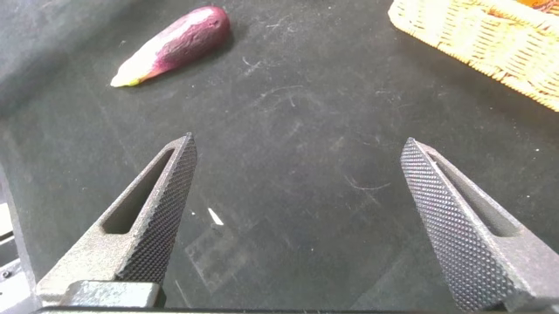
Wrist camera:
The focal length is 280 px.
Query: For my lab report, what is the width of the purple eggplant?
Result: approx. 4.2 cm
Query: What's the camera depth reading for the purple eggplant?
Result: approx. 32.0 cm
